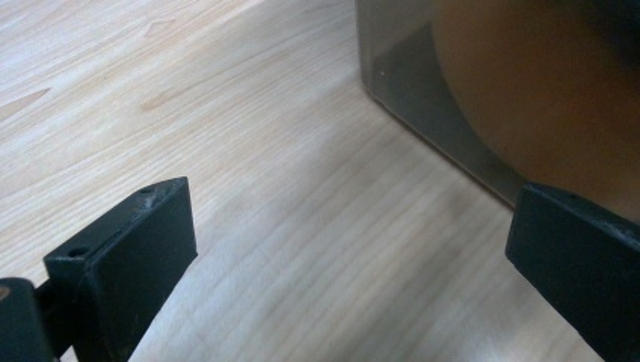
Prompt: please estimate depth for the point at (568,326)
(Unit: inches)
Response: That's 4.7 in.

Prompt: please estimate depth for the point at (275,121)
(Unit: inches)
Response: That's 6.7 in.

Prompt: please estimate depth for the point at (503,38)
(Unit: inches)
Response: That's 3.7 in.

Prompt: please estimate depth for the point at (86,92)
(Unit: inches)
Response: That's 7.4 in.

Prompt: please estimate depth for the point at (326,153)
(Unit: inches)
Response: That's 6.3 in.

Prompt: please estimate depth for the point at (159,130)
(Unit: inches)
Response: That's 6.8 in.

